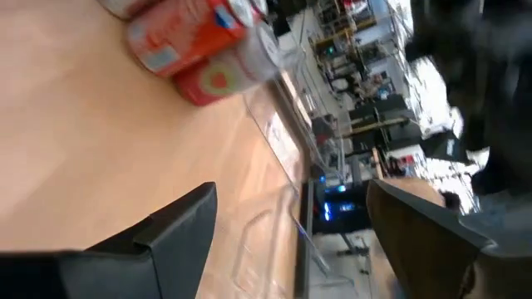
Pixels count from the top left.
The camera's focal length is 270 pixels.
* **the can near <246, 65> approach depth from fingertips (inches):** 7.9
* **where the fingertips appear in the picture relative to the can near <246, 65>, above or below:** below
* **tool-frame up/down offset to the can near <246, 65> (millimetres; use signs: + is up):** 37
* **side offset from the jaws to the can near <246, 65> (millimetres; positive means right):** -30
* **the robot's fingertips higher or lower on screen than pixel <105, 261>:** higher
